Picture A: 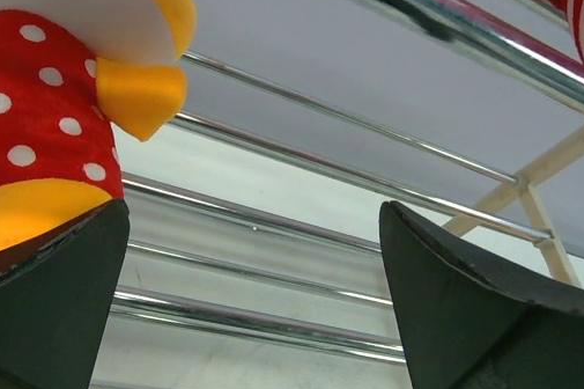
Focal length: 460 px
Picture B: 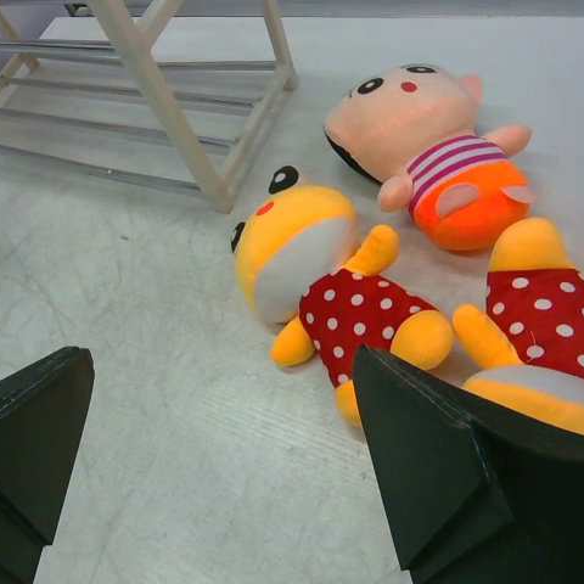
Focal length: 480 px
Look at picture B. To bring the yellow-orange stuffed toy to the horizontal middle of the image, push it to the left.
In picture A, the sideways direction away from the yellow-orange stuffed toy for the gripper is right.
